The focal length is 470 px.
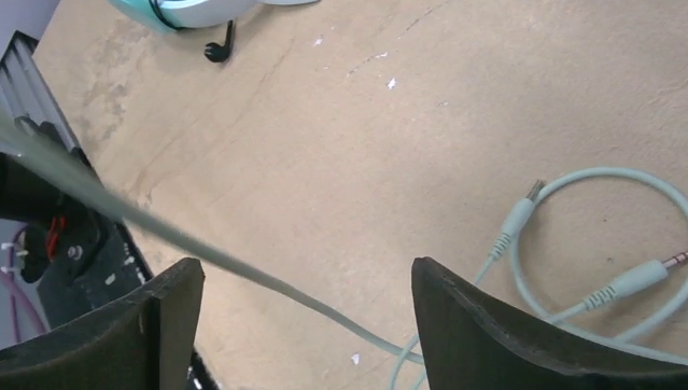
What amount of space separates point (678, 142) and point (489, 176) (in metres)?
0.080

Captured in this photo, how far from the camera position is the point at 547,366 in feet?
0.219

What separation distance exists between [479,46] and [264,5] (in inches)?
7.12

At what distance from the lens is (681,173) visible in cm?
20.9

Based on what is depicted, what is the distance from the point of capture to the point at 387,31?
0.990ft

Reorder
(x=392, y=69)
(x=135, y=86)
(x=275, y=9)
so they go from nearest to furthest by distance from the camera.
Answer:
(x=392, y=69)
(x=275, y=9)
(x=135, y=86)

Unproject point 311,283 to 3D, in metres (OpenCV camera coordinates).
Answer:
(-0.021, 0.056, 0.293)

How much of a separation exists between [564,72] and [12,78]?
2.149 feet

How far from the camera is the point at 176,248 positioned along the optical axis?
14.09 inches

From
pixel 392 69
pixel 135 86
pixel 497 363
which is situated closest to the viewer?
pixel 497 363

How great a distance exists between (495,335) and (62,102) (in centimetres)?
56.8

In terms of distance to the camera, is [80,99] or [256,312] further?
[80,99]

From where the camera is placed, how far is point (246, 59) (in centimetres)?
36.5

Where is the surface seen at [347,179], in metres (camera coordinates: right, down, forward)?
(0.001, -0.009, 0.295)

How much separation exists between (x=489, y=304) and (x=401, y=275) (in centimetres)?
16.1

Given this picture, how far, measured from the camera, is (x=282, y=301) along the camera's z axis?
0.992 ft

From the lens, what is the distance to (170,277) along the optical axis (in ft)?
0.388

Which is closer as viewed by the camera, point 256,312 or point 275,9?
point 256,312

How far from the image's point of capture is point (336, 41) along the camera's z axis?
12.68 inches

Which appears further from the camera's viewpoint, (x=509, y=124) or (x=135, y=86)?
(x=135, y=86)

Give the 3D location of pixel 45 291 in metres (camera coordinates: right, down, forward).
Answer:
(-0.298, 0.096, 0.440)

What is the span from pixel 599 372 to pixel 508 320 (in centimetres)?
3.7

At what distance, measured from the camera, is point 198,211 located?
0.360 meters
